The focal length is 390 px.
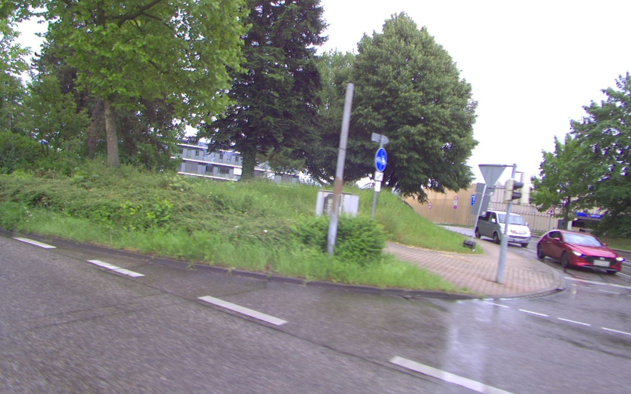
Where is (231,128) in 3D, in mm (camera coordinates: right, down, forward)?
(-5240, -4137, 24424)

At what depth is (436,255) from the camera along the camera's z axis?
13813mm

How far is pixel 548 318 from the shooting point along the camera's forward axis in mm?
7722

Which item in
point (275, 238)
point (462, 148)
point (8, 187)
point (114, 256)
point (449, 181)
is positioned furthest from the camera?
point (449, 181)

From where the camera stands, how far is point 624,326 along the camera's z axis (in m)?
7.76

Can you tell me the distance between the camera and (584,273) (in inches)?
600

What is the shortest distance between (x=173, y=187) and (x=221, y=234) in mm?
2775

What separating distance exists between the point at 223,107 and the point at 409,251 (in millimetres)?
8258

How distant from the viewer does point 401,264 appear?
9443mm

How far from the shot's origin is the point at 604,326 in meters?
7.61

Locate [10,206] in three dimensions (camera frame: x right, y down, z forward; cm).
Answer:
(-790, 22, 978)

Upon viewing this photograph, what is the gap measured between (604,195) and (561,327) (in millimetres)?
34639

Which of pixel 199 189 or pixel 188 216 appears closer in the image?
pixel 188 216

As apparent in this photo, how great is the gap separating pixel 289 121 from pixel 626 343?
1965cm

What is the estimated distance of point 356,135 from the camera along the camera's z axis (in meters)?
30.4

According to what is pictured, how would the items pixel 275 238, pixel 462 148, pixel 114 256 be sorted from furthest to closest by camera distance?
pixel 462 148 → pixel 275 238 → pixel 114 256

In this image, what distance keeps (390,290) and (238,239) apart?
3.46m

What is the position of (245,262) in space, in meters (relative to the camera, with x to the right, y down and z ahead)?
(-1.46, 1.30, 8.04)

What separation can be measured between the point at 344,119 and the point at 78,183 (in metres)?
7.79

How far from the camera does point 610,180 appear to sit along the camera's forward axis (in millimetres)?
37676

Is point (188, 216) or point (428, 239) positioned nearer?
point (188, 216)

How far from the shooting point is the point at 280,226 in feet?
31.4
